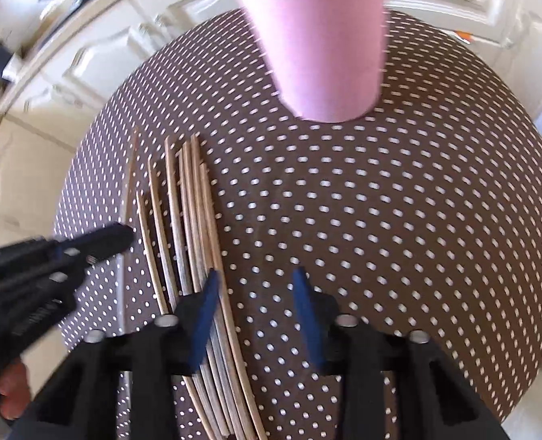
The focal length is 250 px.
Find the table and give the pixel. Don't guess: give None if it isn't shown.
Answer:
(x=396, y=225)
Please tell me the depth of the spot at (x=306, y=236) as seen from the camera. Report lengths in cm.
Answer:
16.2
